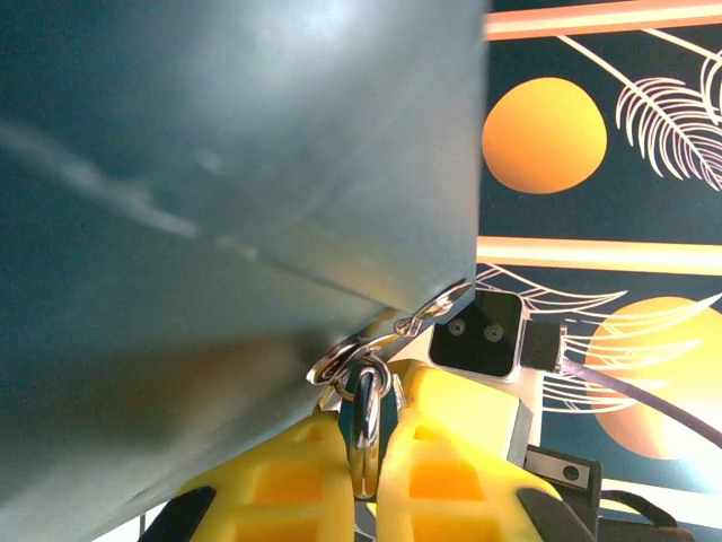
Does the small bluish padlock at (368, 420) fall at a range of less than 13 centimetres from the camera?
(1) No
(2) Yes
(2) Yes
Please report the distance between the lens and the dark teal box at (226, 203).
(1) 2.9 centimetres
(2) 4.5 centimetres
(2) 4.5 centimetres
Work out how far the surface at (621, 102) is from the camera's viewpoint.
(1) 64.7 centimetres
(2) 33.2 centimetres
(1) 64.7 centimetres
